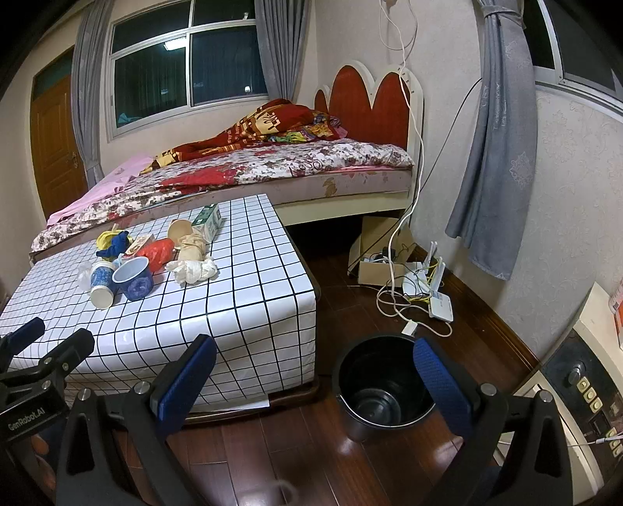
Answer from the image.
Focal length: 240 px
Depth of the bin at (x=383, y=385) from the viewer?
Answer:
about 60.0 cm
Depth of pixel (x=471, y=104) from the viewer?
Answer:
about 59.4 cm
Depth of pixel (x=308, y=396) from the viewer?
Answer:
about 56.4 cm
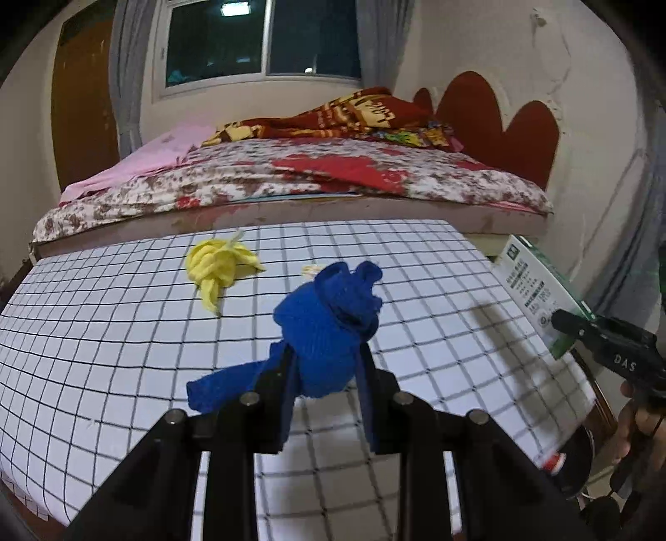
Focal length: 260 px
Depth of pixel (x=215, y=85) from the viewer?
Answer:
about 129.8 cm
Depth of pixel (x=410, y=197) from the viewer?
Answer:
about 58.6 cm
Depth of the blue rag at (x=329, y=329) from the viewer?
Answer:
about 10.3 cm
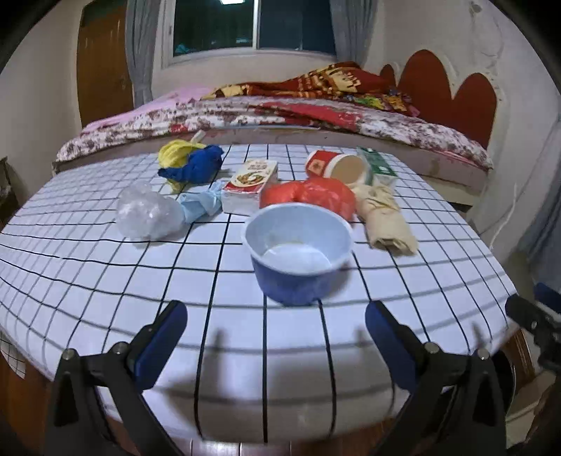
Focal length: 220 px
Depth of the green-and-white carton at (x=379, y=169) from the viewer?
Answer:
about 26.1 cm
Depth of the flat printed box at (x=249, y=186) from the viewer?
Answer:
about 25.2 cm
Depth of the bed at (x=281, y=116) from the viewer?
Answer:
about 51.8 cm
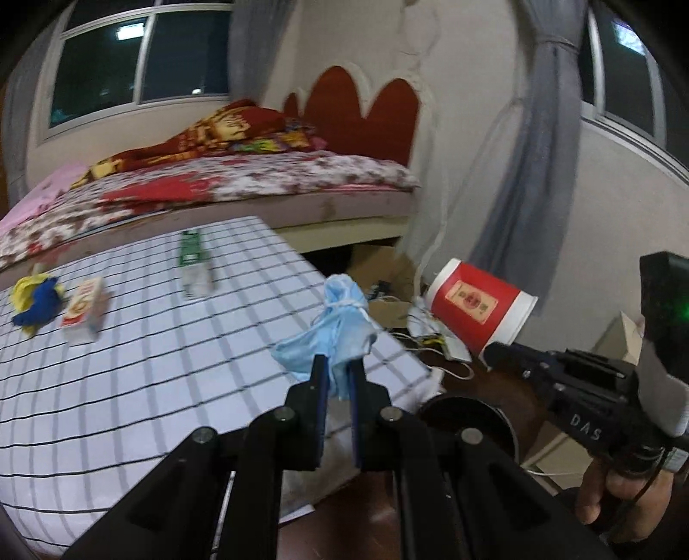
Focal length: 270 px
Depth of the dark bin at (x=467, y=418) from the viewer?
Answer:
about 47.3 cm
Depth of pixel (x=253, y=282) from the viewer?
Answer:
about 35.8 cm
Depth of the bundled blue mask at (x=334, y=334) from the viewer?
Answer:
about 12.8 cm
